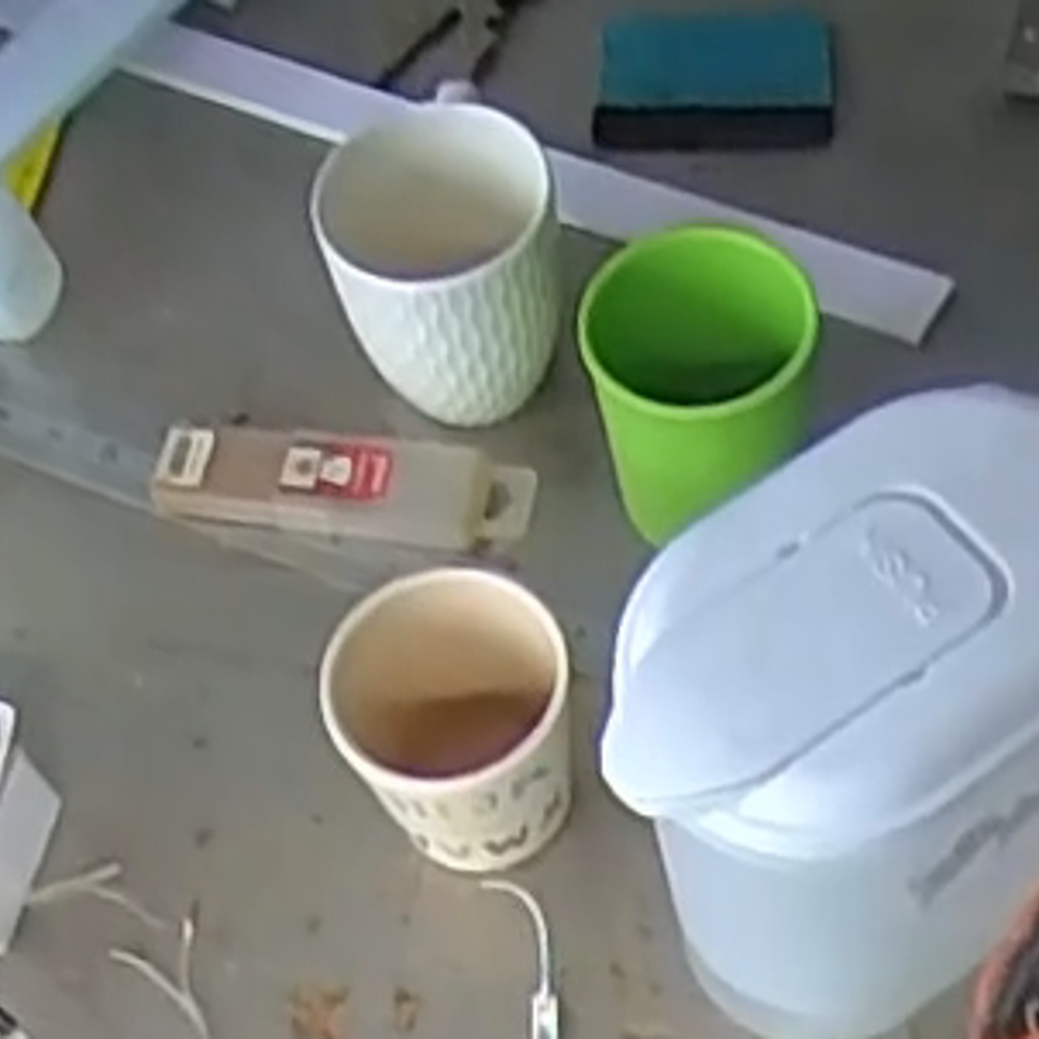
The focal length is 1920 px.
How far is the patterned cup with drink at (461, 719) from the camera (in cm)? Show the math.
Opposite edges: (447, 567), (447, 869)
Real size ≈ 9.5 cm
Size in pixels = 869 - 567 = 302 px
Distance from the camera = focal length · real size / size in pixels = 1920 · 9.5 / 302 = 60.4 cm
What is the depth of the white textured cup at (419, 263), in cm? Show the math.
Opposite edges: (443, 100), (443, 424)
Real size ≈ 11.2 cm
Size in pixels = 424 - 100 = 324 px
Distance from the camera = focal length · real size / size in pixels = 1920 · 11.2 / 324 = 66.4 cm
